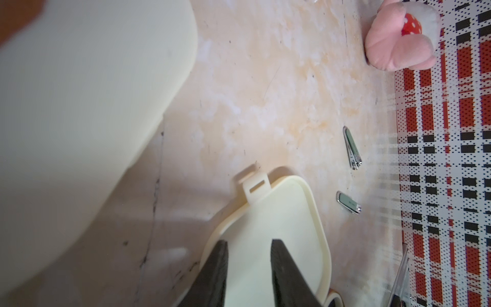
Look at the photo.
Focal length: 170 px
With pixel x growing to the right, is the short loose clipper located at (348, 203)'s x-coordinate smaller or larger than the gripper's in the camera image?
Answer: larger
Using top-left origin pixel coordinates, which of the short loose clipper located at (348, 203) or the long loose clipper located at (352, 147) has the maximum vertical coordinate?
Answer: the short loose clipper
If your eyes travel up the frame, which of the long loose clipper located at (352, 147) or the short loose clipper located at (348, 203) is the final one they meet?
Answer: the long loose clipper
